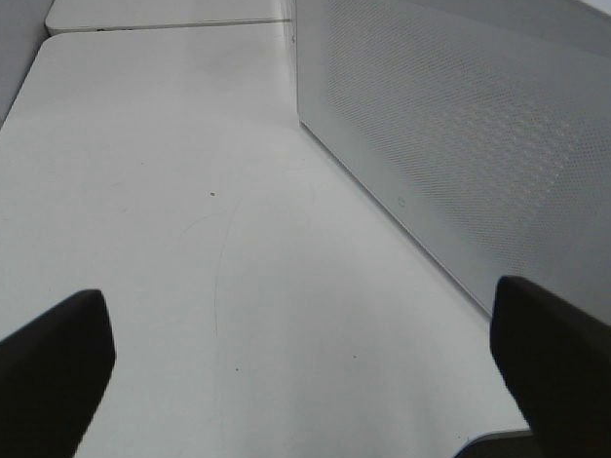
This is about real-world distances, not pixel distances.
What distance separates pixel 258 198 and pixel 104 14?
448 mm

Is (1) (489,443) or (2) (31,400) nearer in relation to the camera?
(2) (31,400)

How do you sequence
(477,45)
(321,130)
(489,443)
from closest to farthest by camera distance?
(477,45) < (489,443) < (321,130)

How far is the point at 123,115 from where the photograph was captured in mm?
571

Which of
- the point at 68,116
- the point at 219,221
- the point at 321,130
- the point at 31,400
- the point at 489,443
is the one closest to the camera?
the point at 31,400

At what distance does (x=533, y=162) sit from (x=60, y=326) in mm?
267

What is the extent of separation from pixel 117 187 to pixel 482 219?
1.180 ft

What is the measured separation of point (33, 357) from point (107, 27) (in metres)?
0.72

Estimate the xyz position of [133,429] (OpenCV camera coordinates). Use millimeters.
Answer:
(-124, 143, 355)

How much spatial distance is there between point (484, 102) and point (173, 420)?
0.30 meters

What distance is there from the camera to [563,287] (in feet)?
1.00

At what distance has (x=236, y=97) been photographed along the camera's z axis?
0.59 metres

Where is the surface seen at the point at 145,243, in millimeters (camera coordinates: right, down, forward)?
(-151, 13, 456)

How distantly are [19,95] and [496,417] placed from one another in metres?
0.63

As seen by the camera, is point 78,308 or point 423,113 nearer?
point 78,308

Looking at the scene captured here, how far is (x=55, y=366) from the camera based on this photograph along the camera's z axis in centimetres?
9.7

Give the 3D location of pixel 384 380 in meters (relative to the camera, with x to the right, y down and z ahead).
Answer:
(0.060, 0.115, 0.373)

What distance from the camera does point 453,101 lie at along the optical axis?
31.9 cm

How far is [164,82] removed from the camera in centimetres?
61.1

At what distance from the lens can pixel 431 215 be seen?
401mm

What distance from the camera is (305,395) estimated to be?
36.7 centimetres

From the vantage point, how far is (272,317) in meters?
0.41

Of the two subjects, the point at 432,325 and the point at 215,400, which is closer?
the point at 215,400
